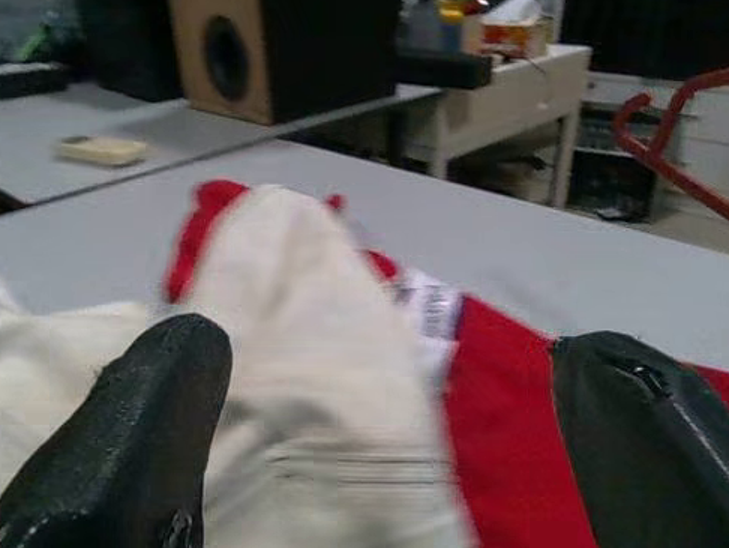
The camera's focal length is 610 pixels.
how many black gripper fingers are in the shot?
two
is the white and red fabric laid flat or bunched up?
bunched up
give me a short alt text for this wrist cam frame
Gripper over red and white cloth on a table
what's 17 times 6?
102
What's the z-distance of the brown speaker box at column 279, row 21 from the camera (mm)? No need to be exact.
About 825 mm.
